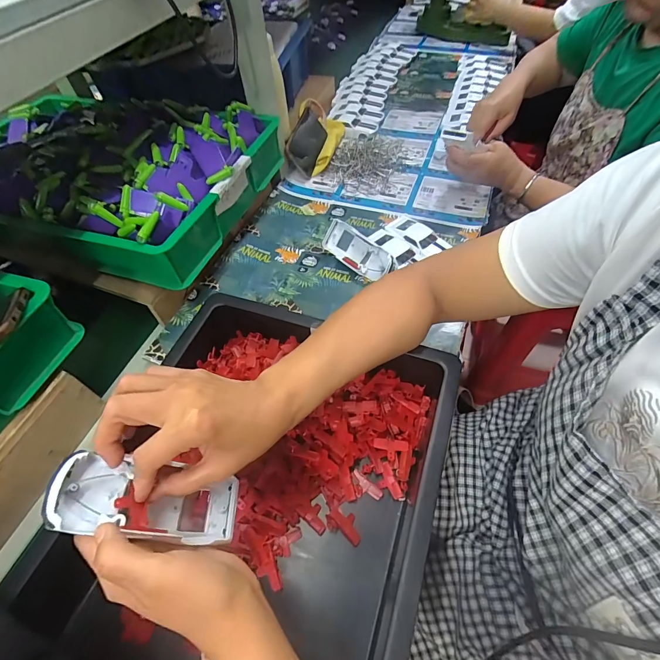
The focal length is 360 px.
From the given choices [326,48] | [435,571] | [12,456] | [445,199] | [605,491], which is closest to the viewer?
[605,491]

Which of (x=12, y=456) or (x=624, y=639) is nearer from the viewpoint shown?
(x=624, y=639)

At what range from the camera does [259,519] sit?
1.243 ft

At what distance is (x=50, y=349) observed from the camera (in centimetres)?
39.7

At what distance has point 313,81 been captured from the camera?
0.876 metres

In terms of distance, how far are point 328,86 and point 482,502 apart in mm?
972

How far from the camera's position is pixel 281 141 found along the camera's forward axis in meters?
0.683

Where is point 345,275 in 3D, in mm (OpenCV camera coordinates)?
(25, -90, 597)

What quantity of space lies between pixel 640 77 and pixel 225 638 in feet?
2.674

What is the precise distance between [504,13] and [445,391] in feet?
3.959

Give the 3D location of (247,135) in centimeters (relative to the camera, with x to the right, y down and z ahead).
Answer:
(-14.0, -32.9, 61.6)

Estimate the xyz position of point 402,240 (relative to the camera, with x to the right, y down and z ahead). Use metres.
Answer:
(0.119, -0.147, 0.598)

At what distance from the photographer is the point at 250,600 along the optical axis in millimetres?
238

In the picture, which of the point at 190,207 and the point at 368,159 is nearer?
the point at 190,207

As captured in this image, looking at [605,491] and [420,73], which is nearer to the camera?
[605,491]

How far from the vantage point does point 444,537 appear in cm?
44.9

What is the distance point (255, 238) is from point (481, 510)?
544 mm

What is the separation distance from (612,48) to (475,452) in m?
0.681

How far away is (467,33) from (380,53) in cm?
25.2

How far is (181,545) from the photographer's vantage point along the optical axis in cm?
27.1

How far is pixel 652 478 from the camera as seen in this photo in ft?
0.726

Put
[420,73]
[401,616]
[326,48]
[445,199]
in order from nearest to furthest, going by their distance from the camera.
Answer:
1. [401,616]
2. [445,199]
3. [420,73]
4. [326,48]

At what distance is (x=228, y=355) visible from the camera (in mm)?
454
